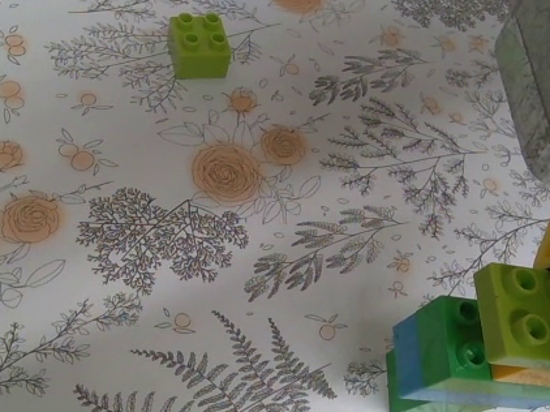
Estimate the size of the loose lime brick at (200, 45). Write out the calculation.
Real size: about 3.9 cm
Edge pixels: (200, 14), (200, 78)
Size in pixels = 78 - 14 = 64 px
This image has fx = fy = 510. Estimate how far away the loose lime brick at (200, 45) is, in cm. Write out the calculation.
Distance from the camera = focal length * real size / size in pixels = 510 * 3.9 / 64 = 31.1 cm
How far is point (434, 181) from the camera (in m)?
0.317
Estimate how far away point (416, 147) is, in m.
0.326
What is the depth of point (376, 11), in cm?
37.6
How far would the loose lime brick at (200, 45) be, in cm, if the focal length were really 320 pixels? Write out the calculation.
Distance from the camera = focal length * real size / size in pixels = 320 * 3.9 / 64 = 19.5 cm
